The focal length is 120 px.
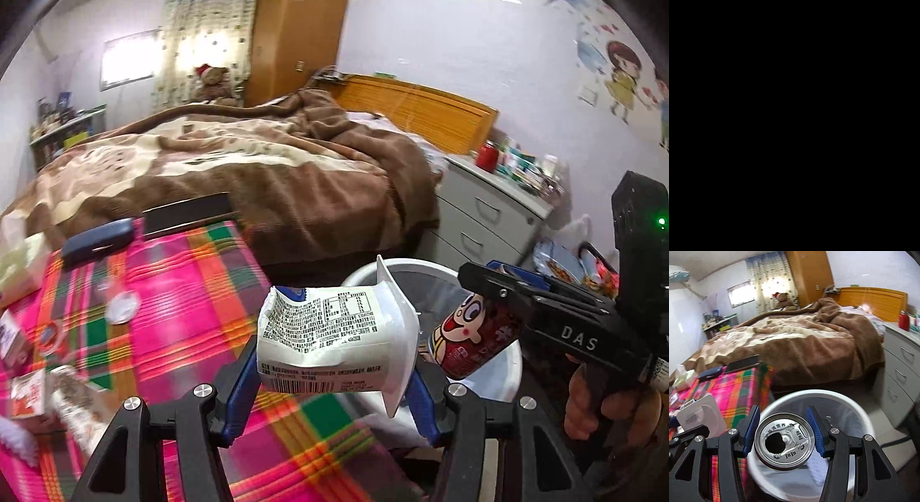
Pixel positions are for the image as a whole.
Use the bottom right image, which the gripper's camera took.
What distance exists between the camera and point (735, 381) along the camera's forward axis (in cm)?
37.1

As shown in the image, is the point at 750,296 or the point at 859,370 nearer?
the point at 859,370

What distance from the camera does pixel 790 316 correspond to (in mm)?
1361

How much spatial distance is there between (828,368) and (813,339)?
183mm

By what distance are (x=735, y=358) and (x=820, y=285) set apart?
1.849 meters

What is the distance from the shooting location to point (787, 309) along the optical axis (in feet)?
7.035

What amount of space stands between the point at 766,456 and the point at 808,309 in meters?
1.589

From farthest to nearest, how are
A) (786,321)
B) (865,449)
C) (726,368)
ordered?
(786,321)
(726,368)
(865,449)

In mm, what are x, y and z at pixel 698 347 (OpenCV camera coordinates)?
(-1825, -573, 1673)

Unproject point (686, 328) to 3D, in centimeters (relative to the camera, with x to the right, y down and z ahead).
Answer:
(-189.2, -90.5, 133.6)

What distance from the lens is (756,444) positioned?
8.3cm

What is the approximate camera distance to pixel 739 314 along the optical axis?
2236 mm

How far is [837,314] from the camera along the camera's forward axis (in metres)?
0.848

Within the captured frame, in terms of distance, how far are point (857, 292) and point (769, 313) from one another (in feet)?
3.908

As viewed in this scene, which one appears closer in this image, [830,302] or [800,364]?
[800,364]

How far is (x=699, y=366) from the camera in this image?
60.5 centimetres

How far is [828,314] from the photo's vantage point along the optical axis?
955 mm

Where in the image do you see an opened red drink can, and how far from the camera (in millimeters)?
(784, 441), 88 millimeters
